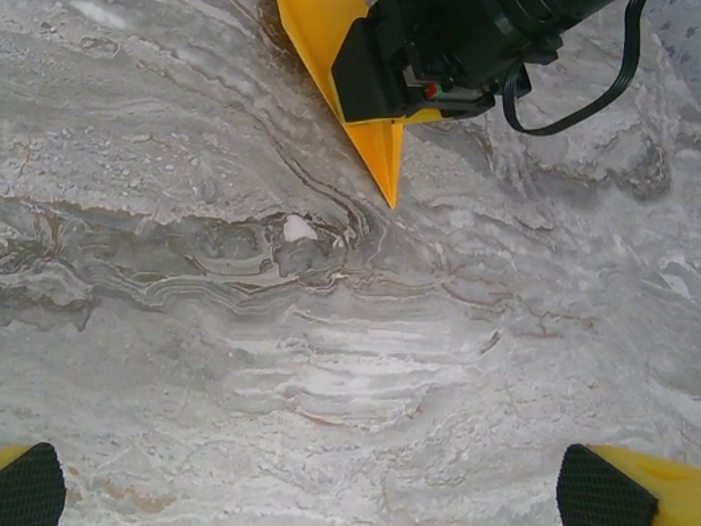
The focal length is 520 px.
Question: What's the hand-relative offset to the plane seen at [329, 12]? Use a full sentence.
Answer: In gripper coordinates, the offset from the fingertips to the plane seen at [329, 12] is 13 millimetres to the right, 83 millimetres up and 329 millimetres forward.

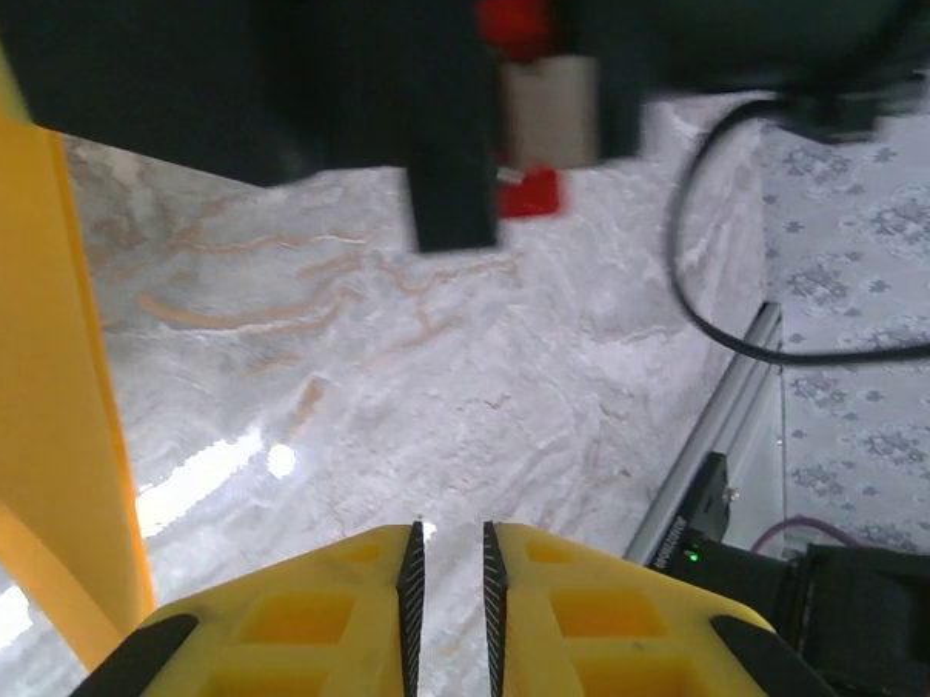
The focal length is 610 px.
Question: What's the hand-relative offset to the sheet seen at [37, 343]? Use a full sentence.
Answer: In gripper coordinates, the offset from the fingertips to the sheet seen at [37, 343] is 72 millimetres to the left, 25 millimetres up and 22 millimetres forward.

